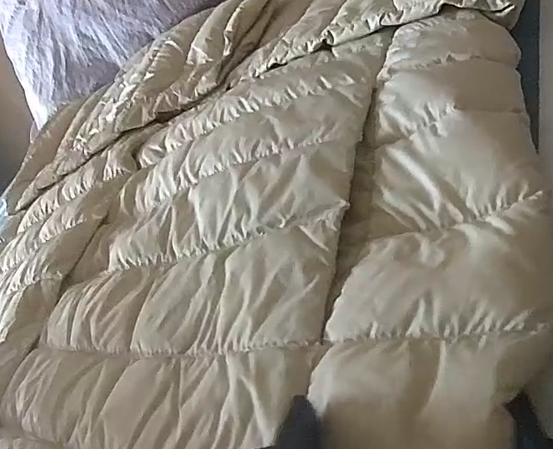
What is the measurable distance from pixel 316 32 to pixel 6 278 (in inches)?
11.41

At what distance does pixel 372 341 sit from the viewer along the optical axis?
0.419 feet

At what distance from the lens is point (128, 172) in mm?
350

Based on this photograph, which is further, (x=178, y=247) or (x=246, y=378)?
(x=178, y=247)

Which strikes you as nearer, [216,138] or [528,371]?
[528,371]

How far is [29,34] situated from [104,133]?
0.496m

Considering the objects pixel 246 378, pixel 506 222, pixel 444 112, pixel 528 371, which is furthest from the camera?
pixel 444 112

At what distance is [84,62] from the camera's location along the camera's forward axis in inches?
28.31

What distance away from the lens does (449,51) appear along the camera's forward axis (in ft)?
0.687

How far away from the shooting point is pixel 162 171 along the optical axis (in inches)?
11.71

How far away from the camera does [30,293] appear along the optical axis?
0.286 meters

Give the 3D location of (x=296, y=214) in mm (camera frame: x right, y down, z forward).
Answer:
(7, -4, 185)

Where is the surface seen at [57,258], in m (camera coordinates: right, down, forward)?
(-0.139, 0.017, 0.299)

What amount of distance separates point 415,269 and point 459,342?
0.029m

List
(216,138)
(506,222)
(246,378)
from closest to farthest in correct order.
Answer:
1. (506,222)
2. (246,378)
3. (216,138)

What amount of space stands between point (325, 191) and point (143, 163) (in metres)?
0.194

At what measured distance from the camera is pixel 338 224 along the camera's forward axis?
0.558 feet

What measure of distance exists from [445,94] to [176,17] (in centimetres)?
53.5

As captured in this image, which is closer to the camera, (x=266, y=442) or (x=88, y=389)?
(x=266, y=442)

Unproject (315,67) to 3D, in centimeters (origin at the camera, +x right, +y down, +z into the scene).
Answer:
(1.8, -8.7, 27.5)

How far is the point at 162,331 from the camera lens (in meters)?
0.192

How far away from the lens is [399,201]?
0.531 ft

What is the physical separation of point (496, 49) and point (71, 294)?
0.800ft
